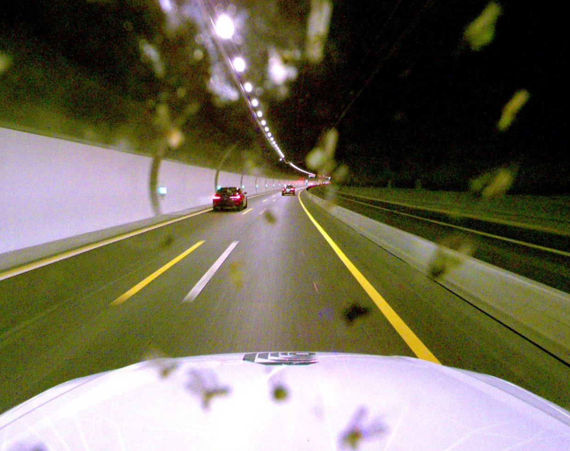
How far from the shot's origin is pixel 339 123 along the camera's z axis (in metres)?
43.3

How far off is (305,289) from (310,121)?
42304 millimetres

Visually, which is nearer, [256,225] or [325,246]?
[325,246]

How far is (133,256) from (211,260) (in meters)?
2.03

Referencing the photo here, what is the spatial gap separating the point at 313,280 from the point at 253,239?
19.4 ft

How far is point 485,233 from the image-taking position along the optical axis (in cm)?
1322

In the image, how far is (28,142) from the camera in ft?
37.9

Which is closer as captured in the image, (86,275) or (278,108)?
(86,275)

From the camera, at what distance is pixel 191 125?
25.4 meters

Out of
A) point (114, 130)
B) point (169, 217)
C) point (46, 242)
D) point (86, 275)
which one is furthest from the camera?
point (169, 217)

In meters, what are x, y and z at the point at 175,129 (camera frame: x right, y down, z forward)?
(-5.97, -5.10, 23.43)

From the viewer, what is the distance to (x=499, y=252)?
382 inches

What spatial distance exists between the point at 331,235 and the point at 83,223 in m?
8.36

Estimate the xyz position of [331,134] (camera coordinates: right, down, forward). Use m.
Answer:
(5.47, -10.95, 53.59)

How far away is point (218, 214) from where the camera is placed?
24.3 metres

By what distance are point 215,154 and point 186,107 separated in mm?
15672

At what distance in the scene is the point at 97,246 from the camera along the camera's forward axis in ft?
38.7

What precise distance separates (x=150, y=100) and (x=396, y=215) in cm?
1185

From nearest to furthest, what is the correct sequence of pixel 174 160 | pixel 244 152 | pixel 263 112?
1. pixel 174 160
2. pixel 263 112
3. pixel 244 152

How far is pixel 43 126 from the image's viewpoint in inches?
471

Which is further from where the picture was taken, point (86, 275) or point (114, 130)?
point (114, 130)

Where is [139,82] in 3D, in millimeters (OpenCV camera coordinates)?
(-5370, -5145, 15734)

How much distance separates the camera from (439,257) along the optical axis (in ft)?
22.7
